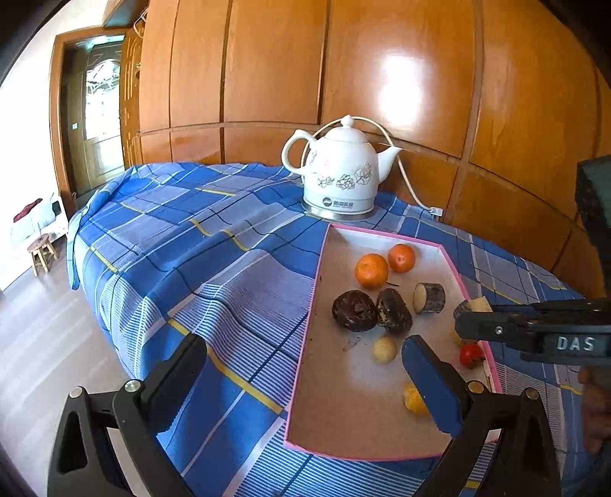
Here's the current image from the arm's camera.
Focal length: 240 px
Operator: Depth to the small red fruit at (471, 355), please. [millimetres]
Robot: around 176 millimeters
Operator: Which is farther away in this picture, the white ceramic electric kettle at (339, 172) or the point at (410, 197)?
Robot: the point at (410, 197)
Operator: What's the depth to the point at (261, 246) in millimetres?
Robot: around 326 millimeters
